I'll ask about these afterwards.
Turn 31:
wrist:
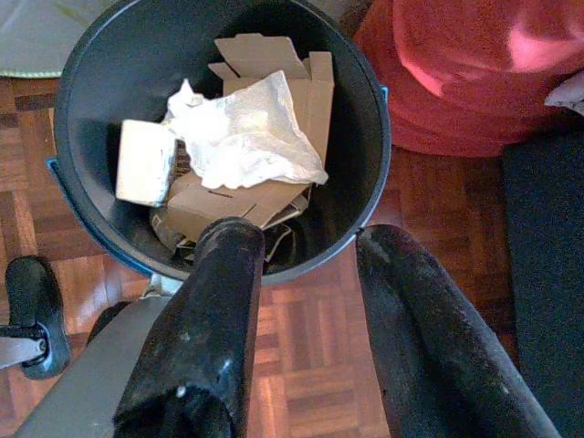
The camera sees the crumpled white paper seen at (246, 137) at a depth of 467 mm.
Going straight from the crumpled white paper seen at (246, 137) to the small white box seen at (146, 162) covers 127 mm.
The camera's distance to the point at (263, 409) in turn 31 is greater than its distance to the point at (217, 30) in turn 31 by 222 mm.
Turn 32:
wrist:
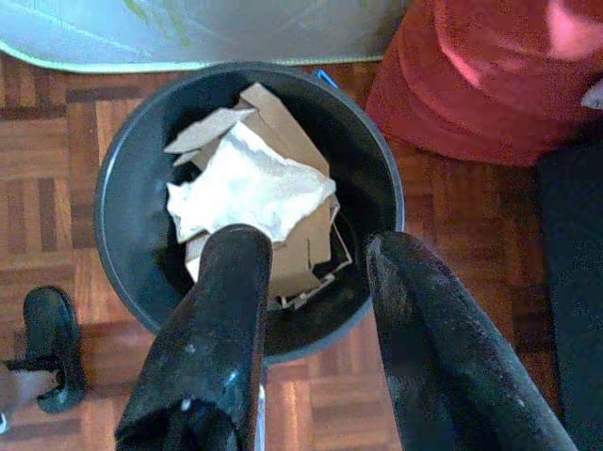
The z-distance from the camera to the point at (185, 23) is 553 mm.
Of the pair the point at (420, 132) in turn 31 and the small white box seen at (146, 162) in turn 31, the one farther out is the point at (420, 132) in turn 31.
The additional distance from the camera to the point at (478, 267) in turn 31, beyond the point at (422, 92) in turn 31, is 256 mm.
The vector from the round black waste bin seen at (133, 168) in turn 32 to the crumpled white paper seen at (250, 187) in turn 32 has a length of 140 mm.
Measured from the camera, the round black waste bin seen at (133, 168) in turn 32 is 411 mm away.
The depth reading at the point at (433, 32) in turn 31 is 355 mm.
